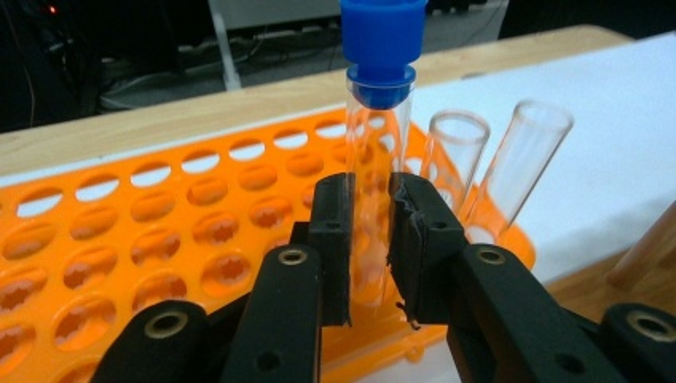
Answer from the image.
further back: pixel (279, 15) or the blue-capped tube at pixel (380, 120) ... Pixel (279, 15)
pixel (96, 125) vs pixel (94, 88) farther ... Pixel (94, 88)
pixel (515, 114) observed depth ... 0.097 m
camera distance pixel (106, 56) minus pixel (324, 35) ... -0.348 m
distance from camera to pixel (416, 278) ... 0.078 m
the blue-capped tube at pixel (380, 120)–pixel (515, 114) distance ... 0.055 m
